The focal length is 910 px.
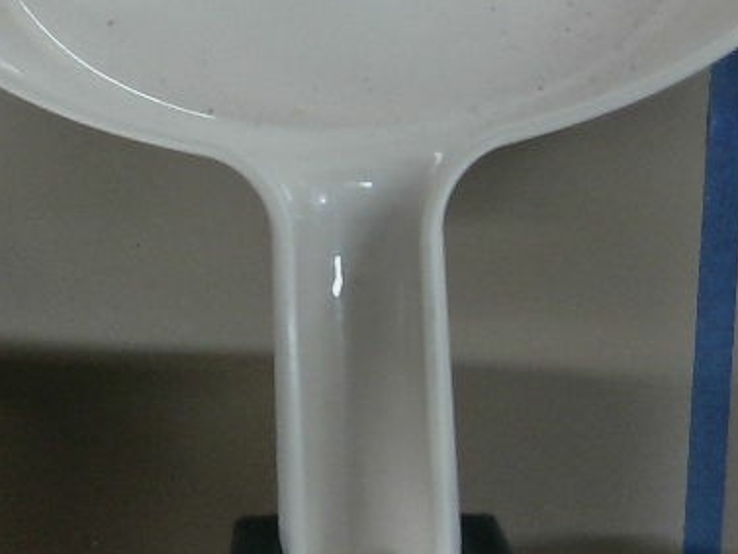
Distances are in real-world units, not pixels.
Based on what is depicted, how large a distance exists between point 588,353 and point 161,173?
122 mm

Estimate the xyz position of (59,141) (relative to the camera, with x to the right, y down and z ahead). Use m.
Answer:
(-0.082, -0.036, 0.235)

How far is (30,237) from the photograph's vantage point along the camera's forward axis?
0.237 metres

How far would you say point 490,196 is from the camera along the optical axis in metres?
0.241

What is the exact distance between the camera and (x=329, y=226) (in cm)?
16.4

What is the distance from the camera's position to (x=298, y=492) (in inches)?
6.13

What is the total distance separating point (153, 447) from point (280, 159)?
0.372 ft

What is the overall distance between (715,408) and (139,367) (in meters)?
0.152

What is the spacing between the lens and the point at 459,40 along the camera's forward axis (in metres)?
0.215

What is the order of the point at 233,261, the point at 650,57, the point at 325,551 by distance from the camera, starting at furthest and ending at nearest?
the point at 233,261, the point at 650,57, the point at 325,551

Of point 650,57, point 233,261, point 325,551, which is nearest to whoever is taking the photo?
point 325,551

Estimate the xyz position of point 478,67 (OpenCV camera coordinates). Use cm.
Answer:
(2.5, -4.9, 21.4)

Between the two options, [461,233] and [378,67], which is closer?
[378,67]

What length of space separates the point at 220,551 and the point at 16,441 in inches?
2.46

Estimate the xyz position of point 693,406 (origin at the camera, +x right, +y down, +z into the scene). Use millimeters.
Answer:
(85, 34, 248)

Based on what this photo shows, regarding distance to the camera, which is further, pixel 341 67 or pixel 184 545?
pixel 184 545

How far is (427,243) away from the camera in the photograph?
16.3cm

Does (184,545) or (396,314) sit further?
(184,545)

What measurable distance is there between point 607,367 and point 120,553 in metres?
0.140

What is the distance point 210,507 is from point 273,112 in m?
0.107

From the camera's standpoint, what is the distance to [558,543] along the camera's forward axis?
0.819ft

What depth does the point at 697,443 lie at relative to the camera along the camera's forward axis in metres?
0.249

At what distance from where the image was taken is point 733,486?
9.85 inches
